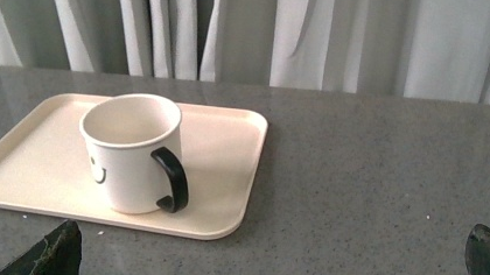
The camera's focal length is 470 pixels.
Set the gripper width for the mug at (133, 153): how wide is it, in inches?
3.2in
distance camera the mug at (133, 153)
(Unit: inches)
15.8in
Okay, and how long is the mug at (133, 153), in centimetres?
12.0cm
